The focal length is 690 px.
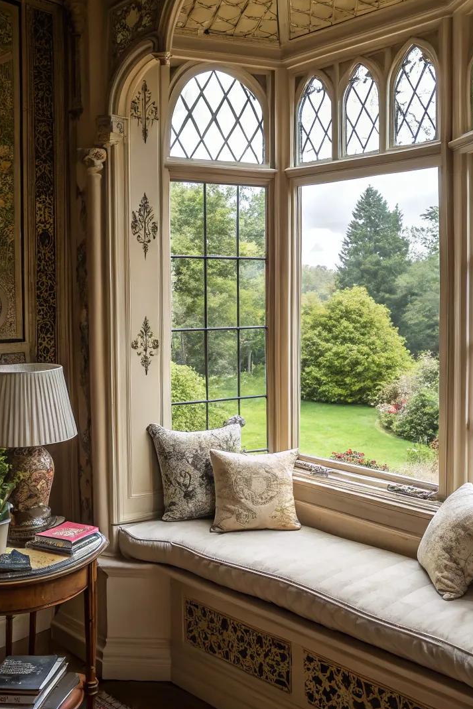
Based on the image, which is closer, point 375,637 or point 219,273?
point 375,637

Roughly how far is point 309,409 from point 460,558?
4.79 ft

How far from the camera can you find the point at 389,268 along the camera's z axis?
3400 mm

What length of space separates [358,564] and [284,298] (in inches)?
61.4

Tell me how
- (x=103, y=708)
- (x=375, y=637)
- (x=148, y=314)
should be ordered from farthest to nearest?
(x=148, y=314), (x=103, y=708), (x=375, y=637)

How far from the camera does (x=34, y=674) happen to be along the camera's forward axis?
8.60 ft

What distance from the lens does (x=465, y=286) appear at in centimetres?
298

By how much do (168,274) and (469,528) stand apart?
195 cm

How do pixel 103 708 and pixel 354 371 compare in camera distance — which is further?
pixel 354 371

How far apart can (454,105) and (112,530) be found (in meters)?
2.56

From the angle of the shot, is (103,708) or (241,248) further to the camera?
(241,248)

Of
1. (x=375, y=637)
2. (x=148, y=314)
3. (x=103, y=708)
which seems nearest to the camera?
(x=375, y=637)

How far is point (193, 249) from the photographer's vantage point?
3725 mm

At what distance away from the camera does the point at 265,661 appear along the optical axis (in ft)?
9.14

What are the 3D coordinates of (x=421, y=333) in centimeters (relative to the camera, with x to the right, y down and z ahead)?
(89, -10, 326)

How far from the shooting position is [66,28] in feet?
11.6

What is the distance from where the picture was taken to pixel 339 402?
12.0ft

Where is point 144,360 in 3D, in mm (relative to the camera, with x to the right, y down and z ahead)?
(-469, 30, 3517)

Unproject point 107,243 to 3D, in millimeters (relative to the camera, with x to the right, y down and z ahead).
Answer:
(-633, -544, 3386)

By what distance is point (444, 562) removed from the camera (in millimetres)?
2512

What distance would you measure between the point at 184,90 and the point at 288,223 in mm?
903

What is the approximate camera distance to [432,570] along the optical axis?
258 cm

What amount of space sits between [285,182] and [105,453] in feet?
5.77
